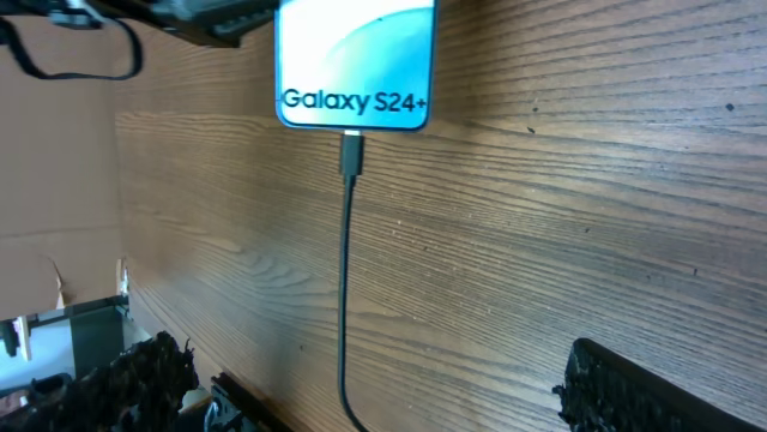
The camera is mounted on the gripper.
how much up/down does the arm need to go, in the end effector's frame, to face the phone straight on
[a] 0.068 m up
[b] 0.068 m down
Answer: a
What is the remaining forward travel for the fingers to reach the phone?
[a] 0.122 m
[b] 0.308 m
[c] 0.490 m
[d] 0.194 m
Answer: a
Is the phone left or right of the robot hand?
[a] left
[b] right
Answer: a
